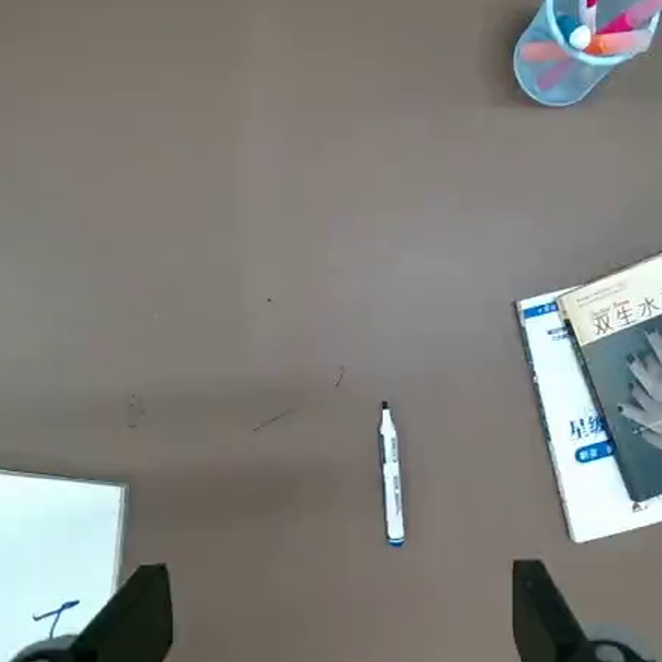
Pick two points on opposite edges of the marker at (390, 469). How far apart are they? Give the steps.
True span ≈ 13.6 cm
Edges: (386, 402), (396, 545)
Span in the image = √((396 − 386)² + (545 − 402)²) = 143 px
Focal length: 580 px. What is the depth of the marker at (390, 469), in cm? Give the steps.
Distance from the camera = focal length × true span ÷ span in the image = 580 × 13.6 ÷ 143 = 55.2 cm
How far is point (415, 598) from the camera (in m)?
0.561
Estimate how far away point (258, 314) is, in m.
0.544
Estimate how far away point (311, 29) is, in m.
0.534
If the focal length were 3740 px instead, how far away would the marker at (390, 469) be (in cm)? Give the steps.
Distance from the camera = focal length × true span ÷ span in the image = 3740 × 13.6 ÷ 143 = 355.7 cm
